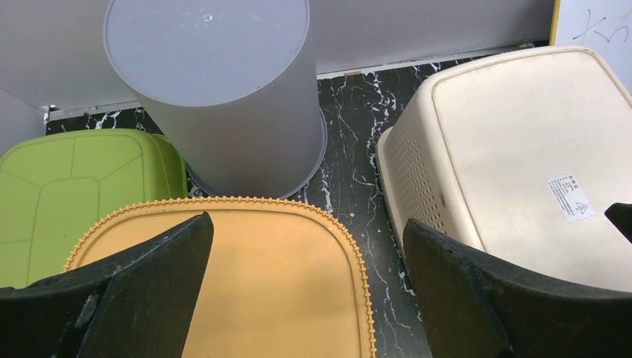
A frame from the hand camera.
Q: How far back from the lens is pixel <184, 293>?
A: ~11.8 cm
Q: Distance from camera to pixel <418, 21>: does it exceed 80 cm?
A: No
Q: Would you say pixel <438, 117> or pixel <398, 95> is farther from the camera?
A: Pixel <398, 95>
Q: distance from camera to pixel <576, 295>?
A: ~5.7 cm
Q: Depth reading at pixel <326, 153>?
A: ~54.9 cm
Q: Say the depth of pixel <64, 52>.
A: ~47.2 cm
